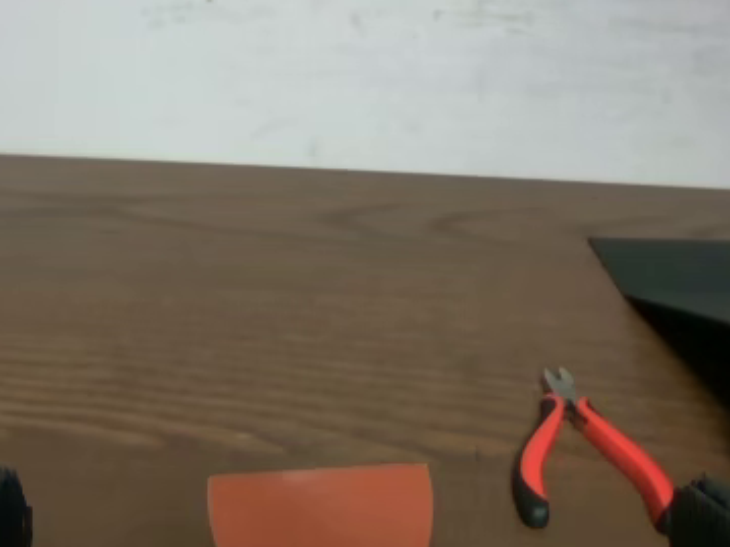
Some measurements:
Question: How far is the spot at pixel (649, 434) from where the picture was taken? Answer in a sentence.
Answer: In this image, the depth of the spot at pixel (649, 434) is roughly 34.1 cm.

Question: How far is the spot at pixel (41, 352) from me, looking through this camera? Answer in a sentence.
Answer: From the lens, the spot at pixel (41, 352) is about 37.8 cm away.

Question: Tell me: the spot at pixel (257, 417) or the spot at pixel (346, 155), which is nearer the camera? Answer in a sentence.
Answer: From the camera's viewpoint, the closer of the spot at pixel (257, 417) and the spot at pixel (346, 155) is the spot at pixel (257, 417).

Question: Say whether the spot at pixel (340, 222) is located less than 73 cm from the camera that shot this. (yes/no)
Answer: Yes.

